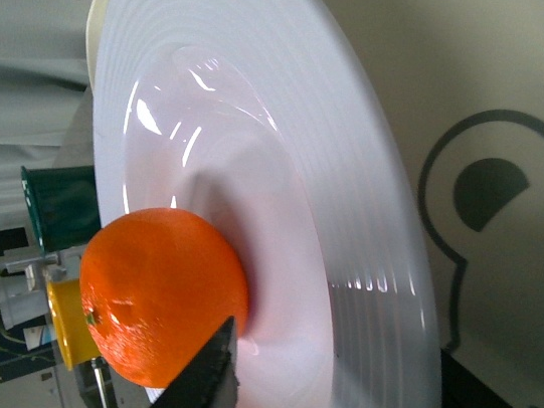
<question>Would you say the orange near [163, 279] is to the right of my fingertips?</question>
<answer>no</answer>
<question>To open up space between the gripper and the plate near [238, 116], which way should the gripper move sideways?</question>
<answer>right</answer>
<question>To reach the plate near [238, 116], does the gripper need to move down or up in the image?</question>
<answer>up</answer>
<question>Tell me whether the orange near [163, 279] needs to go down or up in the image to reach the plate near [238, 116].</question>
<answer>up</answer>
